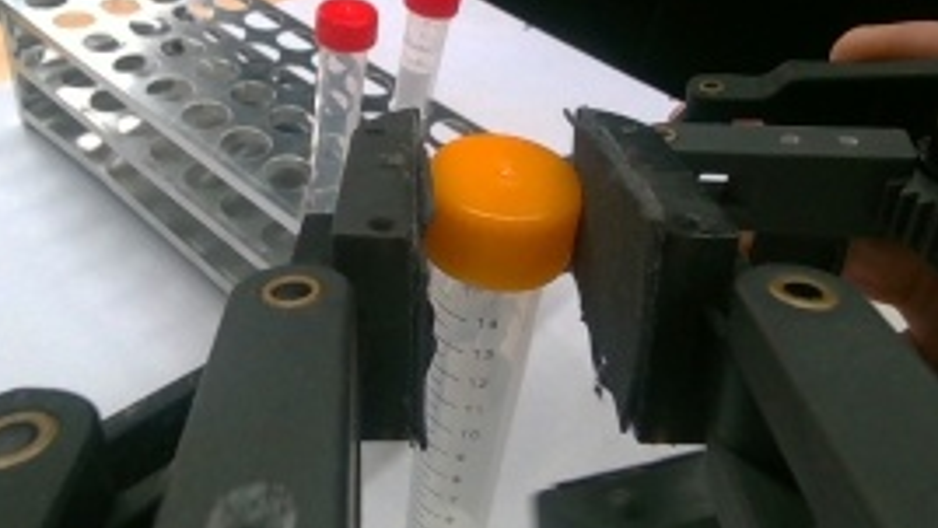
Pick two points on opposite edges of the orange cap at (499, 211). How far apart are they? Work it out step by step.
Real span: about 1.7 cm
Edges: (436, 208), (580, 216)
Span in the image = sqrt((580 - 436)^2 + (216 - 208)^2) = 144 px
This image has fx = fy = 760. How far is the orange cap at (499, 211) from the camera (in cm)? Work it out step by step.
Distance = focal length * real span / span in the image = 760 * 1.7 / 144 = 9.0 cm
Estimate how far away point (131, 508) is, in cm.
6.2
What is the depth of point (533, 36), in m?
0.565
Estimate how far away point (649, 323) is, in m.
0.074
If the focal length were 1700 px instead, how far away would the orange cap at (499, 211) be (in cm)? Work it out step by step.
Distance = focal length * real span / span in the image = 1700 * 1.7 / 144 = 20.1 cm
